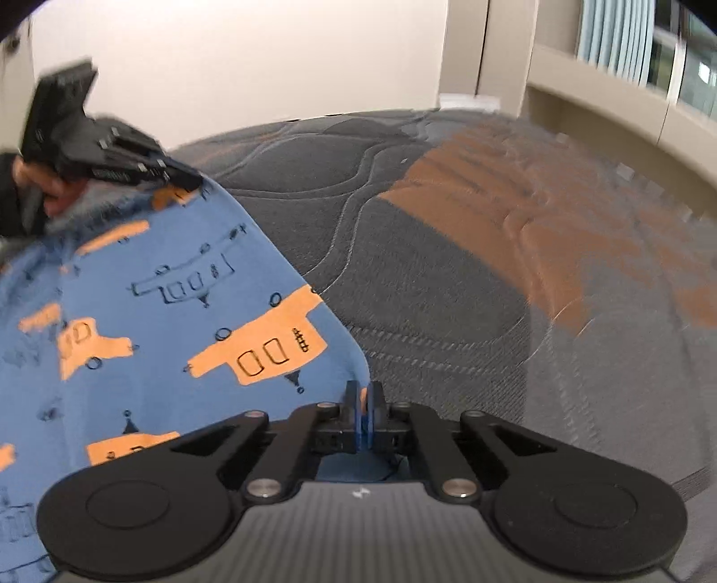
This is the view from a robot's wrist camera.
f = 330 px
estimated depth of point (144, 67): 29.3 inches
dist point (506, 237) to point (364, 72): 55.5 inches
point (399, 46) depth value: 48.7 inches
direct distance point (399, 46)–point (144, 67): 45.7 inches
point (506, 237) compared to point (390, 126), nearer: Point (506, 237)
Distance (point (527, 272), point (567, 210)): 8.6 inches
point (567, 210) or point (364, 72) in front: Point (567, 210)
